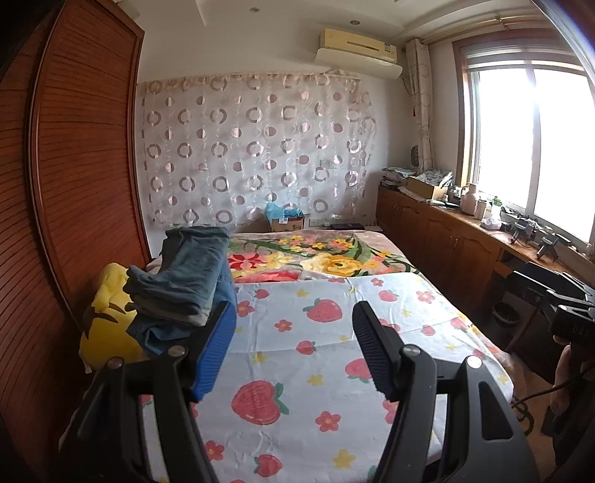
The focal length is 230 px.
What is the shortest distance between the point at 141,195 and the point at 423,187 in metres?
2.62

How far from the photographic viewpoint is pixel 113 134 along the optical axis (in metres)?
0.73

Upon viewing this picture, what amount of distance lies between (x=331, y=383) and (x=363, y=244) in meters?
1.25

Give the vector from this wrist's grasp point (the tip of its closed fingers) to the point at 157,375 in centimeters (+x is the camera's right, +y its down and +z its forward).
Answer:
(-4.7, 0.9, -7.2)

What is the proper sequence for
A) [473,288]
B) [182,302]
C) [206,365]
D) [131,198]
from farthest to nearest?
1. [473,288]
2. [131,198]
3. [182,302]
4. [206,365]

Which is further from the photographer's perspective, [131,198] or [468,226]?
[468,226]

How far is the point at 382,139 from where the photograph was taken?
208.2 centimetres

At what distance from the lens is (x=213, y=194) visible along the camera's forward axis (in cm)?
201.8

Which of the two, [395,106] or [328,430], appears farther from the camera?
[395,106]

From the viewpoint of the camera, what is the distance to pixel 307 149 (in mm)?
2013

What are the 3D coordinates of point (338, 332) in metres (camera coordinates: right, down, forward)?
(0.086, 0.166, 0.416)

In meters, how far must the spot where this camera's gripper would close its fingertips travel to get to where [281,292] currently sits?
0.41

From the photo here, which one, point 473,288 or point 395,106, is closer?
point 473,288

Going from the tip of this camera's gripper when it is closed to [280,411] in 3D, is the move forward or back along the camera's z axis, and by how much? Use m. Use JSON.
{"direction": "forward", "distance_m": 0.131}

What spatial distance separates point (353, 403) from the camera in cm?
27.1

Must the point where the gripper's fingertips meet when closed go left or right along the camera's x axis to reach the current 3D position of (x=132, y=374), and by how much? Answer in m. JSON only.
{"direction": "left", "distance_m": 0.060}

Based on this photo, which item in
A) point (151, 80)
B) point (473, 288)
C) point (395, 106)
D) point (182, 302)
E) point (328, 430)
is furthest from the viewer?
point (395, 106)

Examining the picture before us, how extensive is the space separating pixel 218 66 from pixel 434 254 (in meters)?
2.48

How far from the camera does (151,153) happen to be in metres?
1.71

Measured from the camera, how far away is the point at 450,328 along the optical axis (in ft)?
1.29

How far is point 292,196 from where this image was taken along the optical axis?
2187 millimetres

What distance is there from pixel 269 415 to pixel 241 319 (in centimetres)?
22.1

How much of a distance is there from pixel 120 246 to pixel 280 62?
6.524ft

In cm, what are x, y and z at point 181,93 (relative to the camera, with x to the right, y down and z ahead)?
(-103.5, -140.0, 154.3)

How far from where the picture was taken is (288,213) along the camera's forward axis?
2.15 m

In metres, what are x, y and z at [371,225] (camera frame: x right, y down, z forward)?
(0.837, -0.232, 2.401)

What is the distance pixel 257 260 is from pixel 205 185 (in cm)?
114.4
